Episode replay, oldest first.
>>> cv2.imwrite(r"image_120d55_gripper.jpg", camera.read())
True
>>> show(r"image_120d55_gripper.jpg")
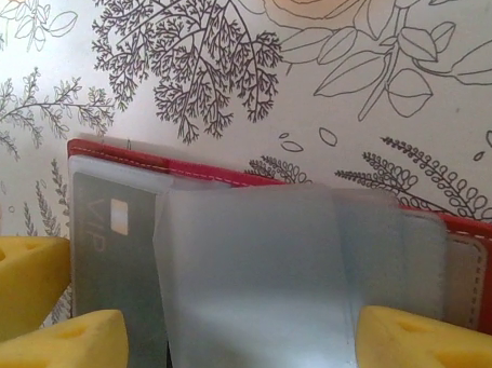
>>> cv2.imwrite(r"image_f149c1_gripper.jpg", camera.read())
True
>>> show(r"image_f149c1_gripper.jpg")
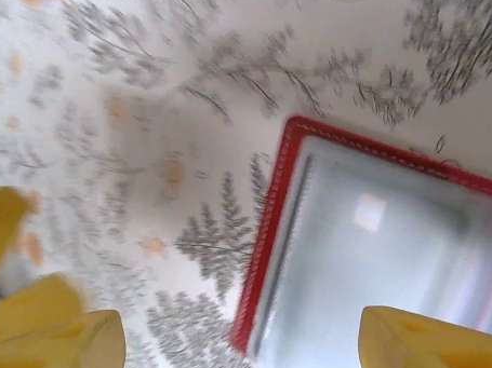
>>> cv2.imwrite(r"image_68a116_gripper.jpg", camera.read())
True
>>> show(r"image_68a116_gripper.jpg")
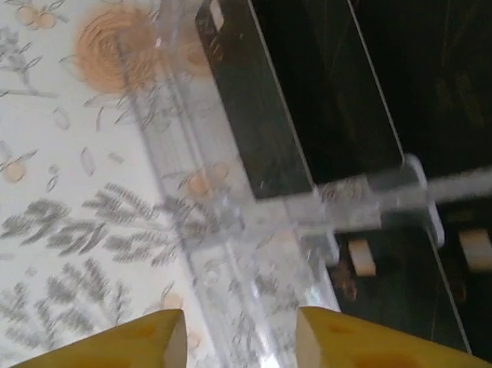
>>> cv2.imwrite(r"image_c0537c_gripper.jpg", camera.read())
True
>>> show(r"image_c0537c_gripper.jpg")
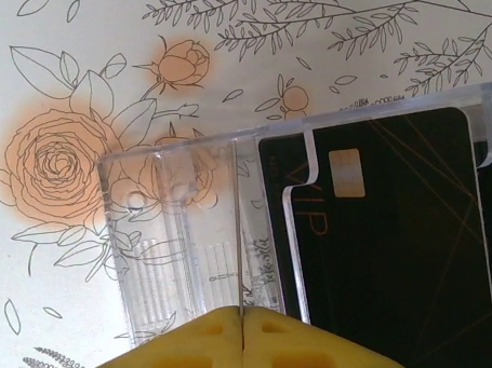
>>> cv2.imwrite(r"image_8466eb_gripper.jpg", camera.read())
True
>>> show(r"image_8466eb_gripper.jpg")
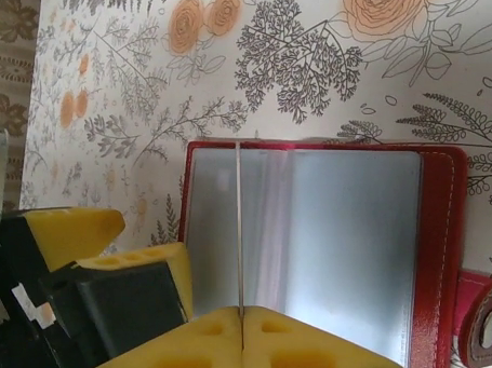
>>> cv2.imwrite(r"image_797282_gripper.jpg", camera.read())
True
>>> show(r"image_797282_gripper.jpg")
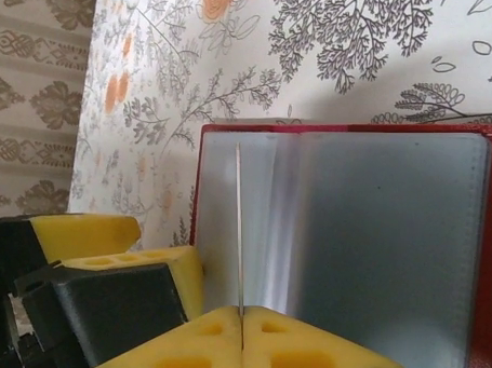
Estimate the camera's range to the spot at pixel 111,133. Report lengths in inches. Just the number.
15.4
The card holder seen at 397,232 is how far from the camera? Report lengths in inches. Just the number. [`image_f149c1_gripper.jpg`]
5.5
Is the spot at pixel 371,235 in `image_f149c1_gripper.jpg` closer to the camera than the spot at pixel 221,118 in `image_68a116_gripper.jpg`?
Yes.
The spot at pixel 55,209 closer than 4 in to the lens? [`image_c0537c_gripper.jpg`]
No.
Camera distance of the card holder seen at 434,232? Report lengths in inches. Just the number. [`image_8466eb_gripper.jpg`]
5.7
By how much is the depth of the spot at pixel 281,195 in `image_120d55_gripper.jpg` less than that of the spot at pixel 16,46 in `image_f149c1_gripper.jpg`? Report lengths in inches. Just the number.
8.3
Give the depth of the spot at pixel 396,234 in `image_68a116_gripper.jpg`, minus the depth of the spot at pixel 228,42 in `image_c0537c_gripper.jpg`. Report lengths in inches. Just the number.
-0.9
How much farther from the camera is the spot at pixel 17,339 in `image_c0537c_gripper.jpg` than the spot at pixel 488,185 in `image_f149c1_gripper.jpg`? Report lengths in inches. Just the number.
1.2
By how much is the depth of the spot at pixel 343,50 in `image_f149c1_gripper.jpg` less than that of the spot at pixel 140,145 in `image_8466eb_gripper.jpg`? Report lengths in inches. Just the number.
6.6
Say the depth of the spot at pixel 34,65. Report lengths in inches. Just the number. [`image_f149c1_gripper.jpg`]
11.5
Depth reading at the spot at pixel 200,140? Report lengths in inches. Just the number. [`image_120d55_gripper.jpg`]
4.9
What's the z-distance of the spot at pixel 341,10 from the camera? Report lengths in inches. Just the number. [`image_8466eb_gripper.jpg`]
7.2
